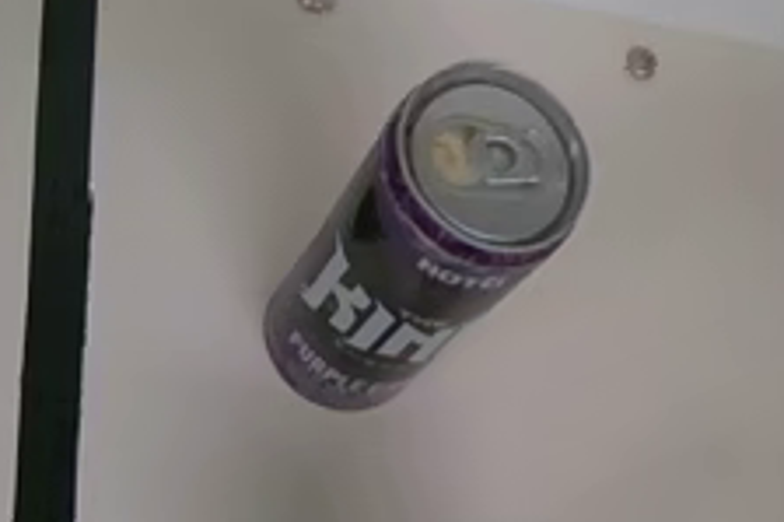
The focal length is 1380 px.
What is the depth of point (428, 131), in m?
0.36
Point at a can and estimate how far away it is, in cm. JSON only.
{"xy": [467, 194], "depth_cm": 36.0}
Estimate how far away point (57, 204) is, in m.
0.47
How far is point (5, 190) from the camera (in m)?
0.46
